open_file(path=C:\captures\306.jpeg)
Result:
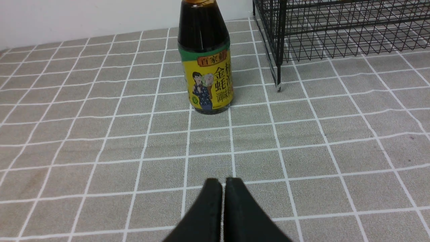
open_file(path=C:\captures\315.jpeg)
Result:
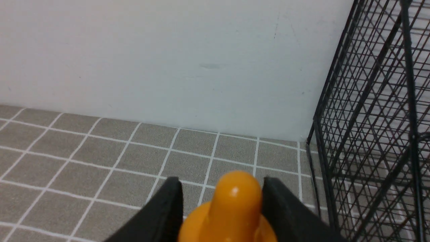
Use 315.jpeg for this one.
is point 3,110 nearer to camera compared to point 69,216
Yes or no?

no

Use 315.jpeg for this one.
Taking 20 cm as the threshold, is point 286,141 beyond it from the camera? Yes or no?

yes

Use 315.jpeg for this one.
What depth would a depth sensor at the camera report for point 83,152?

I'd say 32.6 cm.

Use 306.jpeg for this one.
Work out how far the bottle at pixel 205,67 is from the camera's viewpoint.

Maybe 32.3 cm.

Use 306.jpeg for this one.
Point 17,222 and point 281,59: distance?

~32.7 cm

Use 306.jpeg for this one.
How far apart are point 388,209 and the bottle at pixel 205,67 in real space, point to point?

Roughly 21.5 cm in a straight line.

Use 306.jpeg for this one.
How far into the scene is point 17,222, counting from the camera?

Close to 27.6 cm.

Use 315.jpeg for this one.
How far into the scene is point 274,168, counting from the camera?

Roughly 33.7 cm.

